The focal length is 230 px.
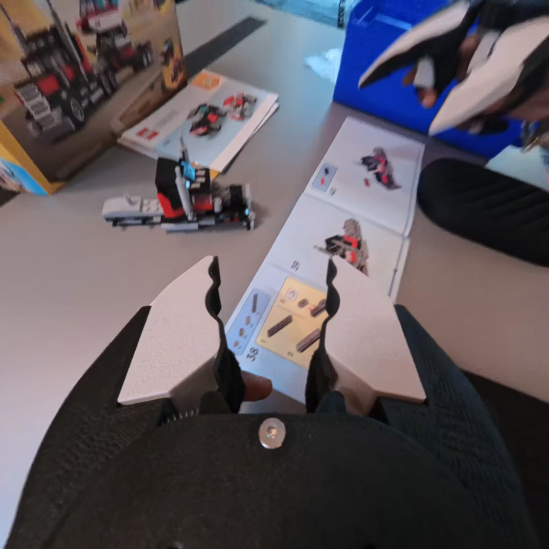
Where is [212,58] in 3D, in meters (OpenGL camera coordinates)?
(-0.107, 0.374, -0.399)

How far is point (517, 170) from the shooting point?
345 mm

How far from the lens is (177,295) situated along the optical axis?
9.5cm

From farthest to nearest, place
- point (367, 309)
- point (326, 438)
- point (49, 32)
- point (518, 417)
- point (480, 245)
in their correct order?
point (480, 245) → point (49, 32) → point (518, 417) → point (367, 309) → point (326, 438)

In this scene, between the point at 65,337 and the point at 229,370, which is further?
the point at 65,337

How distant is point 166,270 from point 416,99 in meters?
0.406

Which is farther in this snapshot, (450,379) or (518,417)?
(518,417)

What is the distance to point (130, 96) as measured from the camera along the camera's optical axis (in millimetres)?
265

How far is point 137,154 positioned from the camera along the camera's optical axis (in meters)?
0.265

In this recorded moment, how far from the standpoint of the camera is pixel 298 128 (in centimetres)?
32.8

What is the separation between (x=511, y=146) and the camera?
377 mm

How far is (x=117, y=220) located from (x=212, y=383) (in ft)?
0.678

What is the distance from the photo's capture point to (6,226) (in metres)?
0.202

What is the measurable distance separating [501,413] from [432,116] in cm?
37.9

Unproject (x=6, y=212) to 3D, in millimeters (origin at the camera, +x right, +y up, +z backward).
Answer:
(-243, 57, -209)

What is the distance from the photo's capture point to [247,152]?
29.1cm

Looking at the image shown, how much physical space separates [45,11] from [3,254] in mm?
188
